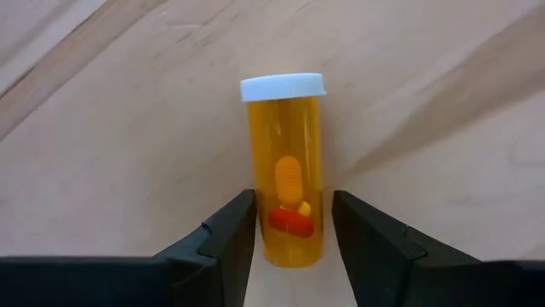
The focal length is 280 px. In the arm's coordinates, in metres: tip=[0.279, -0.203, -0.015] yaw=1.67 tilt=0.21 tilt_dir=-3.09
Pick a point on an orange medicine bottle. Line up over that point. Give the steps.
Orange medicine bottle: pixel (285, 174)
Going straight down, the gripper lands at: (299, 203)
Offset right in the picture: about -0.007 m
Offset up in the picture: about 0.015 m
Picture right, in the arm's axes = (cos(yaw), sin(yaw)) = (cos(1.67), sin(1.67)) = (-0.099, 0.995)
Picture up, in the arm's axes = (-sin(yaw), cos(yaw)) = (-0.995, -0.099)
Move = offset right * picture right + offset up * picture up = -0.007 * (-0.099, 0.995) + 0.015 * (-0.995, -0.099) = (-0.014, -0.008) m
Goal = tip + move = (0.279, -0.203) + (-0.014, -0.008) = (0.265, -0.211) m
Length of the move = sqrt((-0.014)^2 + (-0.008)^2) = 0.016 m
Already lined up (within 0.02 m)? 0.016 < 0.02, so yes
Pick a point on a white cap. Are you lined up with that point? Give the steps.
White cap: pixel (283, 87)
Going straight down, the gripper lands at: (299, 203)
Offset right in the picture: about -0.008 m
Offset up in the picture: about 0.042 m
Picture right, in the arm's axes = (cos(yaw), sin(yaw)) = (cos(1.67), sin(1.67)) = (-0.099, 0.995)
Picture up, in the arm's axes = (-sin(yaw), cos(yaw)) = (-0.995, -0.099)
Move = offset right * picture right + offset up * picture up = -0.008 * (-0.099, 0.995) + 0.042 * (-0.995, -0.099) = (-0.041, -0.012) m
Goal = tip + move = (0.279, -0.203) + (-0.041, -0.012) = (0.238, -0.215) m
Length of the move = sqrt((-0.041)^2 + (-0.012)^2) = 0.043 m
Lined up (within 0.02 m)? 0.043 >= 0.02, so no
